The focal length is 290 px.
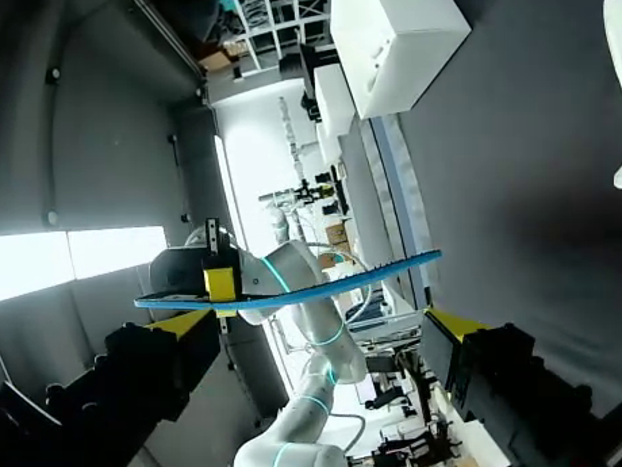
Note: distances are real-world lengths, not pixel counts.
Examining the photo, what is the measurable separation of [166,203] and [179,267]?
445.2 cm

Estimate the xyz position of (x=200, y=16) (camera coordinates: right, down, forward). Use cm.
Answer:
(-134.0, -250.4, 243.8)

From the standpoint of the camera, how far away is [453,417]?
297.2 cm

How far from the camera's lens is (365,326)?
210.6 centimetres

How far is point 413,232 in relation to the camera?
116.6cm

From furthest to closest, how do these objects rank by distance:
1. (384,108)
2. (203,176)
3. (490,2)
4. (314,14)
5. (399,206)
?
(203,176)
(314,14)
(399,206)
(384,108)
(490,2)

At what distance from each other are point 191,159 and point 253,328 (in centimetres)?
331.5

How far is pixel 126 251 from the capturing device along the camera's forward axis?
1.83 meters

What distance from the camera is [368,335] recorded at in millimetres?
2068

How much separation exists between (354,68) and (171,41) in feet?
14.33

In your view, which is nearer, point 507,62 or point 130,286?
point 507,62

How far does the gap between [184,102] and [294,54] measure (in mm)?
2352

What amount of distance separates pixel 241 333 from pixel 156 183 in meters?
3.06

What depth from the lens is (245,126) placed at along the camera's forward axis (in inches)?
188.29

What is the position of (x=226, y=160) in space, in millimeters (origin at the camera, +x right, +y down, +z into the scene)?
(-1549, -1308, 4893)

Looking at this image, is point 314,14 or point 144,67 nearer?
point 144,67

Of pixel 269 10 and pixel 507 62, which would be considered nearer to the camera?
pixel 507 62

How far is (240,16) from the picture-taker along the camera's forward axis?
2.76 meters

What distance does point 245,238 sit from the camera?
16.132ft

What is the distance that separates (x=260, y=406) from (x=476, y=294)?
5.90m

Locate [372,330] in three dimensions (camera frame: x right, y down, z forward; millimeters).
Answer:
(469, 761, 2080)

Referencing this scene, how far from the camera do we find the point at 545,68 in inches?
8.06

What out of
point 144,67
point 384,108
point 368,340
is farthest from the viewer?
point 144,67
